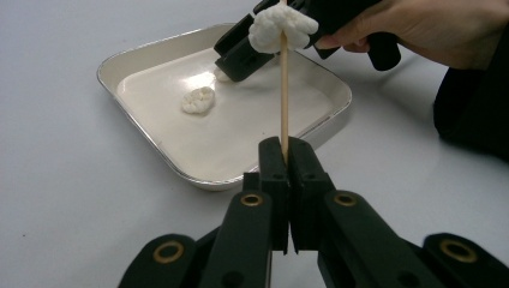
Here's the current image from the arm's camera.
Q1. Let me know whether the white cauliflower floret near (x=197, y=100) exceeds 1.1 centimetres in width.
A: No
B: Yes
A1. B

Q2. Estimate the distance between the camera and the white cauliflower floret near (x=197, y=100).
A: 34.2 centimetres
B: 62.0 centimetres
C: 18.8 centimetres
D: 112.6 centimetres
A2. C

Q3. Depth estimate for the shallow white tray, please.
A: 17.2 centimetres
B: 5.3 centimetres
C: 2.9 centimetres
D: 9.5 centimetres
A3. A

